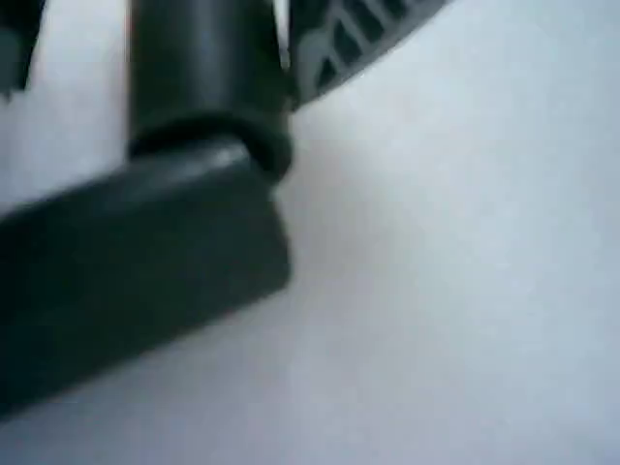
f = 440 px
point (300, 170) z-depth ... 13.0cm
point (106, 59) range from camera ... 11.8cm
camera depth of point (40, 83) ... 12.2cm
real distance point (300, 170) to point (106, 59) ... 6.0cm
